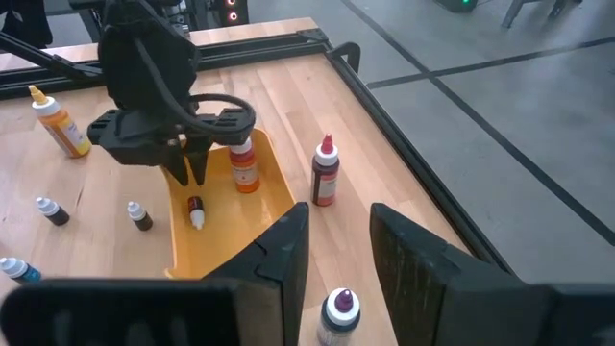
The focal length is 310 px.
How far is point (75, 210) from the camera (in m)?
0.426
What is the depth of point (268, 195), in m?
0.440
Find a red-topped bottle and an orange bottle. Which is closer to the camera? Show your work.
Red-topped bottle: at (325, 161), depth ≈ 38.1 cm
Orange bottle: at (248, 184), depth ≈ 43.6 cm
Compare the depths: 38.1 < 43.6
Closer: red-topped bottle
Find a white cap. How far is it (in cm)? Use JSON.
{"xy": [48, 206], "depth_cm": 38.9}
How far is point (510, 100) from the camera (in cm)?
204.6
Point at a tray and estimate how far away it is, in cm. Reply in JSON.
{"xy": [242, 214], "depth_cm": 42.4}
